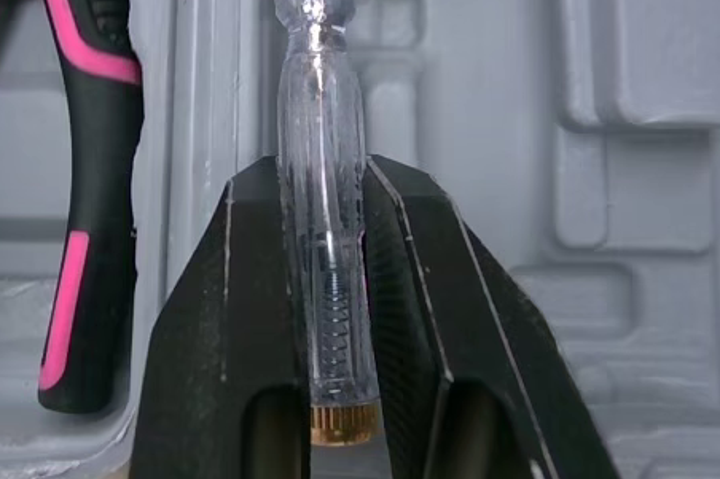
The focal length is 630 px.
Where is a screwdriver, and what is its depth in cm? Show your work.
Pixel: (314, 70)
Opposite edges: (279, 108), (362, 104)
Size in pixels = √((362 - 279)² + (108 - 104)²) = 83 px
Physical size ≈ 1.3 cm
Distance = focal length · physical size / size in pixels = 630 · 1.3 / 83 = 9.9 cm
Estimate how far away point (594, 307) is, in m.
0.115
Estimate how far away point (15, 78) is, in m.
0.124
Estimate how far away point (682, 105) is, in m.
0.100
